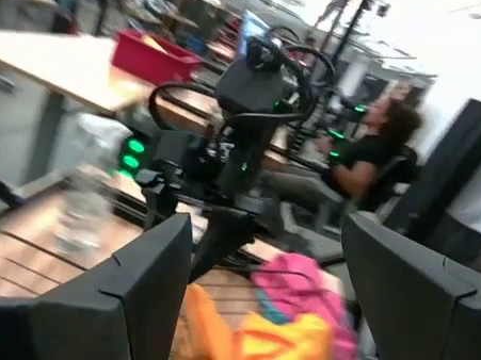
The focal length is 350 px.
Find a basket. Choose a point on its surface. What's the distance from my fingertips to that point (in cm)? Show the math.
Where the fingertips would meet: pixel (272, 231), depth ≈ 11.0 cm
Basket: pixel (160, 67), depth ≈ 203.4 cm
Ahead = object depth - fingertip depth = 203.4 - 11.0 = 192.4 cm
Right of the fingertips ≈ -47.8 cm
Down from the fingertips ≈ -63.0 cm
Straight-line distance = √(ahead² + right² + down²) = √(192.4² + (-47.8)² + (-63.0)²) = 208.0 cm
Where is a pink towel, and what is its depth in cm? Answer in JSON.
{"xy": [298, 292], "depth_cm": 69.8}
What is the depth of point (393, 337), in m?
0.079
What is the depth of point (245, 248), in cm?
87.5
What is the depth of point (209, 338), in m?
0.492
